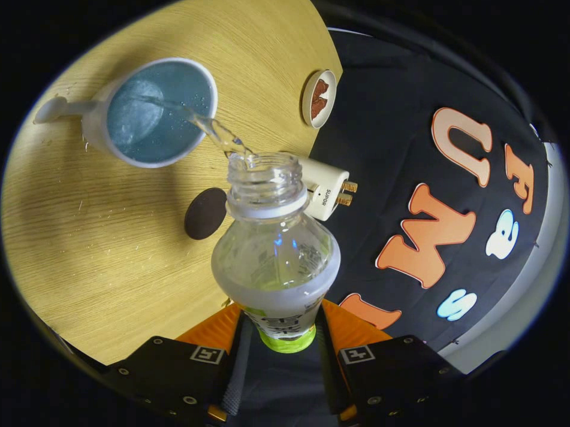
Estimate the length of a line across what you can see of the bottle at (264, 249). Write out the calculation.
Physical span ≈ 5.7 cm
Edges: (218, 241), (339, 263)
Apparent span = √((339 − 218)² + (263 − 241)²) = 123 px
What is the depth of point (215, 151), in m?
0.29
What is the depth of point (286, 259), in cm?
7.6
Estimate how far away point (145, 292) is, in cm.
28.1
